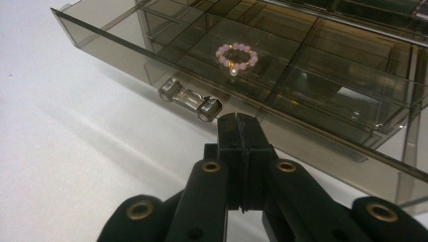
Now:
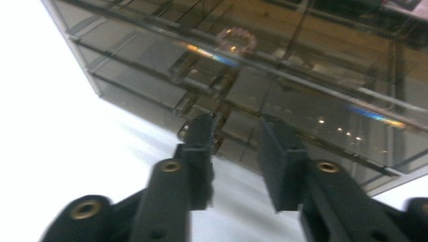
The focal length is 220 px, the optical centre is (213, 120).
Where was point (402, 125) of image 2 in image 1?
moved
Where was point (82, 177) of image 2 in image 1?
[138, 122]
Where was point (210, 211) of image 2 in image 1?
hidden
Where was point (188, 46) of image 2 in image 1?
moved
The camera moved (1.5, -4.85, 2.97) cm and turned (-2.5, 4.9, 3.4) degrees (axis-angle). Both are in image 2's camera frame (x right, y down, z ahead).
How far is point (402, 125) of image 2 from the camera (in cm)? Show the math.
In image 1: it moved, so can't triangulate
Depth by eye ≈ 9.0 cm
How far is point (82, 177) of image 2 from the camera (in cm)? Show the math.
In image 1: (138, 122)
Lens distortion: small
With the camera's turn undone = (138, 122) rotated by (2.5, -4.9, -3.4) degrees = (116, 117)
Disparity in y = 117 - 177 = -60 px
Pixels from centre = 117 - 120 = -3 px
Depth = (focal length · move down - pixels from centre · move ahead) / disparity = (220 · (-4.85) - (-3) · 2.97) / (-60) = (-1067 - (-8.91)) / (-60) = -1058.09 / (-60) = 17.6 cm
